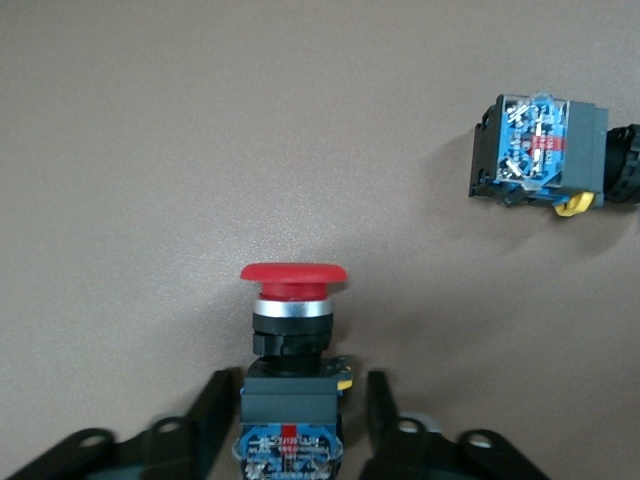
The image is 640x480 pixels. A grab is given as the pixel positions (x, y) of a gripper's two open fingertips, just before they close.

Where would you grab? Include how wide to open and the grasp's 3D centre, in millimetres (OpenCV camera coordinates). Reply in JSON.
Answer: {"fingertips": [[521, 83], [524, 244]], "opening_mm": 69, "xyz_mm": [84, -34, 161]}

